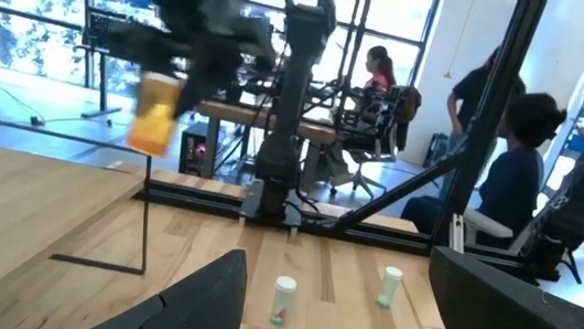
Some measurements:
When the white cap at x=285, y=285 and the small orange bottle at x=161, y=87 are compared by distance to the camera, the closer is the small orange bottle.
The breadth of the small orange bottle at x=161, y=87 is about 3 cm.
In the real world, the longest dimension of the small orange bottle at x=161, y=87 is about 7 cm.
